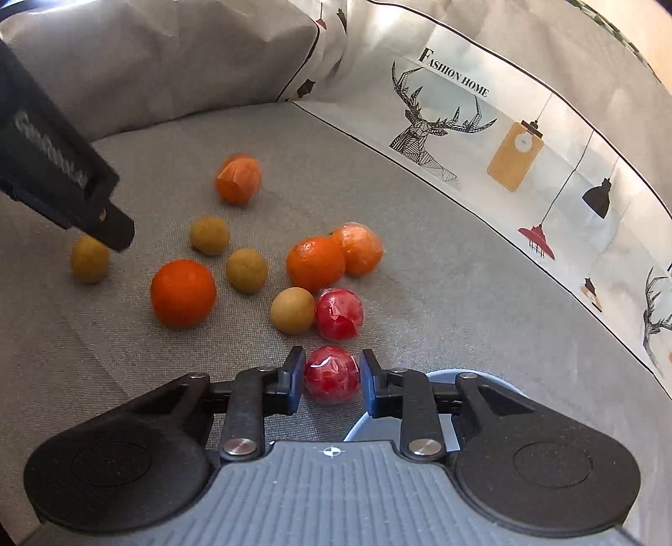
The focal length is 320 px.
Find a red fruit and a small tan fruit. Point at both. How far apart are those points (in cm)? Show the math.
Red fruit: pixel (332, 370), depth ≈ 13.8 cm
Small tan fruit: pixel (292, 308), depth ≈ 17.7 cm
Gap in the image plane ≈ 3.4 cm
Depth gap = 17.7 - 13.8 = 3.9 cm
Total distance = √(gap in the image plane² + depth gap²) = √(3.4² + 3.9²) = 5.2 cm
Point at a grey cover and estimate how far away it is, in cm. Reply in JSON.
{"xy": [451, 296], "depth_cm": 26.5}
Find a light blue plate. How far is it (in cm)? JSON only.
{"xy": [388, 427], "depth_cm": 14.2}
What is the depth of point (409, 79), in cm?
43.2
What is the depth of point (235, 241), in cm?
21.6
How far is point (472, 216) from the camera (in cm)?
38.3
